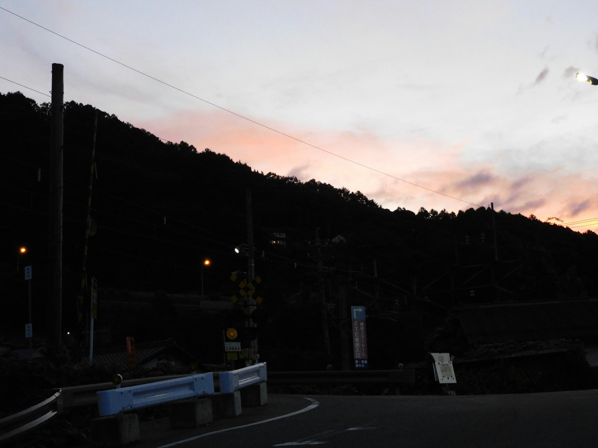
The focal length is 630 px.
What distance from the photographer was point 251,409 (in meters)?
11.6

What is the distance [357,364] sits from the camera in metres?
33.8

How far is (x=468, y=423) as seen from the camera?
8062 mm

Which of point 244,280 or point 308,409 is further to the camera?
point 244,280

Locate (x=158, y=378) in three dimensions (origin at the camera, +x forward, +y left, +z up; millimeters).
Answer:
(10758, 2388, -2621)

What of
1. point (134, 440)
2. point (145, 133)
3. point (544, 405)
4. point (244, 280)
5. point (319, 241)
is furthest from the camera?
point (145, 133)

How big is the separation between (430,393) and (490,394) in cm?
354

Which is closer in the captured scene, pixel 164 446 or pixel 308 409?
pixel 164 446

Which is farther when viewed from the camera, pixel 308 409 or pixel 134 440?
pixel 308 409

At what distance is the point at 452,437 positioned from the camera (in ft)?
22.9

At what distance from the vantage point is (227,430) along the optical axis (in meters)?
8.83

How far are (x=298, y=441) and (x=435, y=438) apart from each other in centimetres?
155

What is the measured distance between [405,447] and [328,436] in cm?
133

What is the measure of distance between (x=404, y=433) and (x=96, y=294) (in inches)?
518

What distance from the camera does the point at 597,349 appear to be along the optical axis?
31000mm

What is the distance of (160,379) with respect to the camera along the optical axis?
10.9 m

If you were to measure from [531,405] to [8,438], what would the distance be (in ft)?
24.6

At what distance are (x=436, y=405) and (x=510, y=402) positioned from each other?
4.03 feet

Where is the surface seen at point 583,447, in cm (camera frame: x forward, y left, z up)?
(616, -276, -217)

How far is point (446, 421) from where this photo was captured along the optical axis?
8297 millimetres

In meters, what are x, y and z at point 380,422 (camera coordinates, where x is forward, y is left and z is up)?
(8.65, -1.10, -2.71)

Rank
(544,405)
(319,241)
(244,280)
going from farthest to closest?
(319,241), (244,280), (544,405)

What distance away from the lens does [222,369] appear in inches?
825
